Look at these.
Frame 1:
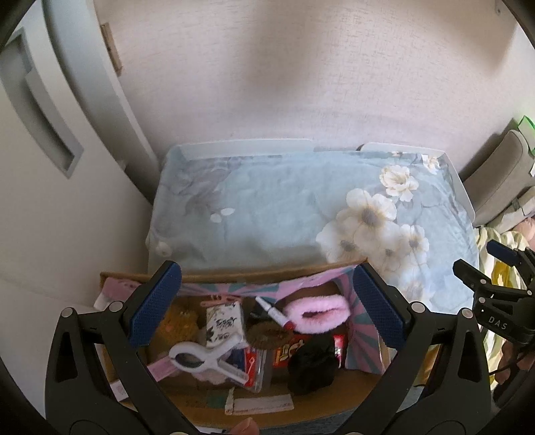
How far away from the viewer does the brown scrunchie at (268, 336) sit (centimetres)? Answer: Around 21.0cm
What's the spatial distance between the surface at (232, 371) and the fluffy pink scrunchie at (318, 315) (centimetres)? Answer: Around 12.4cm
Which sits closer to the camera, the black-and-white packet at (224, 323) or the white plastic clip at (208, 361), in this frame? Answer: The white plastic clip
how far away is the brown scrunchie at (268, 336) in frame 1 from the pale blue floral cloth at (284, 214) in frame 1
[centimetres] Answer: Around 17.9cm
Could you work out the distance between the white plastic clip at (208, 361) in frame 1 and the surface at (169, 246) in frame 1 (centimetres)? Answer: Around 18.0cm
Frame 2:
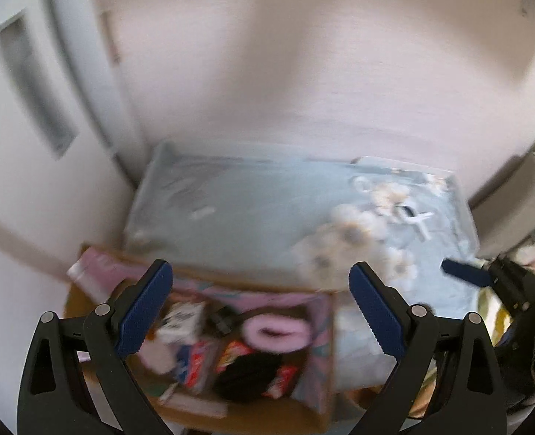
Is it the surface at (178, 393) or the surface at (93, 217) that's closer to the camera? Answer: The surface at (178, 393)
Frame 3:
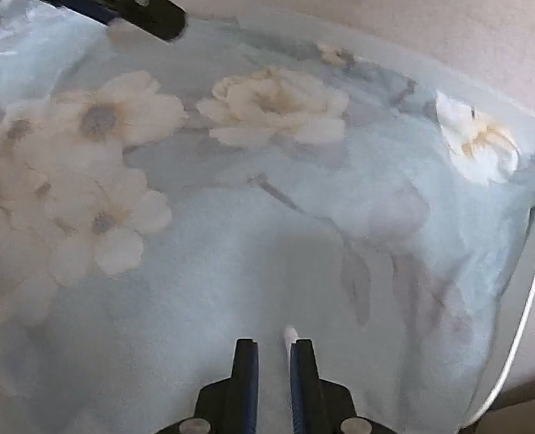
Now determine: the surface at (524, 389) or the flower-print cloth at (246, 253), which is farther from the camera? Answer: The surface at (524, 389)
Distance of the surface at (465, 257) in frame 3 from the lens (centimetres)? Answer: Around 17.7cm
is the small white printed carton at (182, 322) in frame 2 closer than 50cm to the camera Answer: Yes
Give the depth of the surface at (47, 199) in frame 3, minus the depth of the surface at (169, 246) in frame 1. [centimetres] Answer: -7.9cm
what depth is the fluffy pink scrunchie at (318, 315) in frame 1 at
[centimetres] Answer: Around 22.2cm
